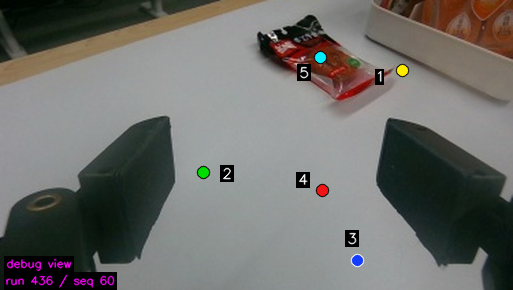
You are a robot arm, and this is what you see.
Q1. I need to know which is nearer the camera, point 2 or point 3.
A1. Point 3

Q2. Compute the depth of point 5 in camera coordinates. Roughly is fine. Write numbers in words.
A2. Fourteen inches

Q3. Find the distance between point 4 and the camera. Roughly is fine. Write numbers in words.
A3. Ten inches

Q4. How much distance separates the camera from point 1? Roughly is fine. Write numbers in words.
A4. Sixteen inches

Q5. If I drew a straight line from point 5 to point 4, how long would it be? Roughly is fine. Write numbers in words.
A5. Seven inches

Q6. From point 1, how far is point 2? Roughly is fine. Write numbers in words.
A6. Twelve inches

